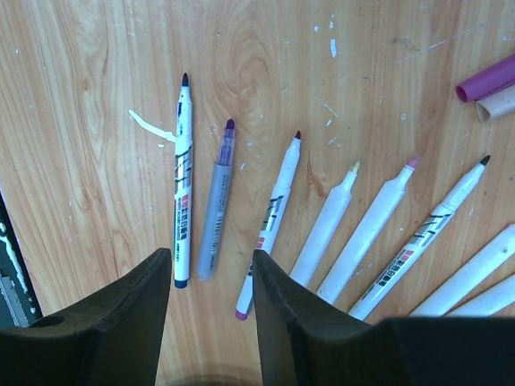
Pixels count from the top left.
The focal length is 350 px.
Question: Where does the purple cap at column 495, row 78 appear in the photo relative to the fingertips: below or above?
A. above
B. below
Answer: A

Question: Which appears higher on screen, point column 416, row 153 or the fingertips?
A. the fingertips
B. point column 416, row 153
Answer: B

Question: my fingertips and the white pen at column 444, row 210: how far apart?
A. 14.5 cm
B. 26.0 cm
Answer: A

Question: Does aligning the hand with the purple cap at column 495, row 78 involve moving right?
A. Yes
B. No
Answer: A

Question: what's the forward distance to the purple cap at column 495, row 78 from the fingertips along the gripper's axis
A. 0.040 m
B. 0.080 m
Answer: B

